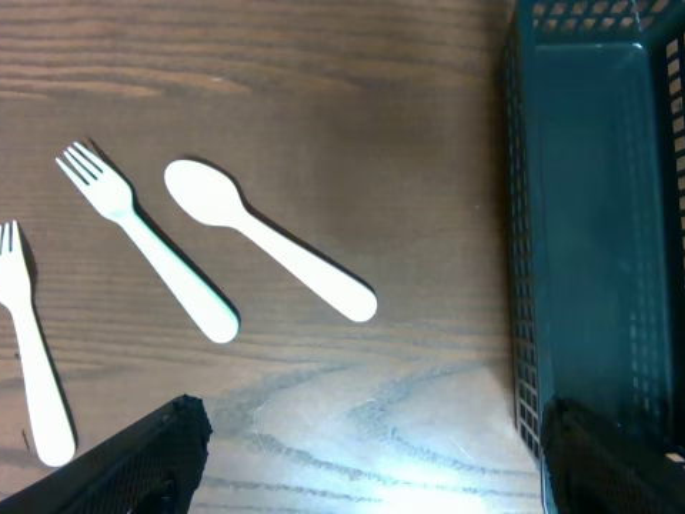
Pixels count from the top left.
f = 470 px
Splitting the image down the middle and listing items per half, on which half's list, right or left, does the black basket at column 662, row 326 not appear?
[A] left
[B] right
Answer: A
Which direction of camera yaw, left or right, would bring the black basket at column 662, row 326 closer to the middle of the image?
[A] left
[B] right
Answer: B
